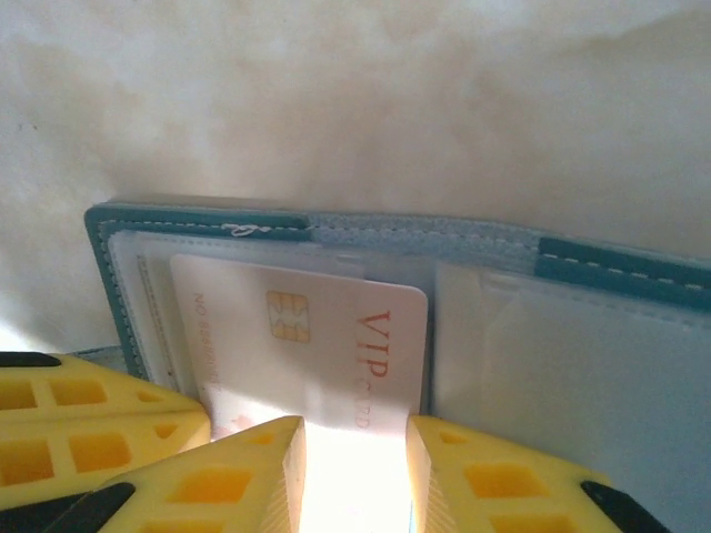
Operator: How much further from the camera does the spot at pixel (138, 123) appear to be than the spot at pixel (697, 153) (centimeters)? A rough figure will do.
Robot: Depth difference is 3 cm.
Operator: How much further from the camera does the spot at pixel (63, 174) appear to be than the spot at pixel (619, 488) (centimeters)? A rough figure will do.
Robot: Depth difference is 3 cm.
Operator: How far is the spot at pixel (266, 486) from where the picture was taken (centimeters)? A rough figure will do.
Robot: About 6 cm from the camera.
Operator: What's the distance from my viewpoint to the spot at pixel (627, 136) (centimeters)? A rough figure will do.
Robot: Approximately 6 cm.
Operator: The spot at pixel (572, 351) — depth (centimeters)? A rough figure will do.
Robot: It's 7 cm away.
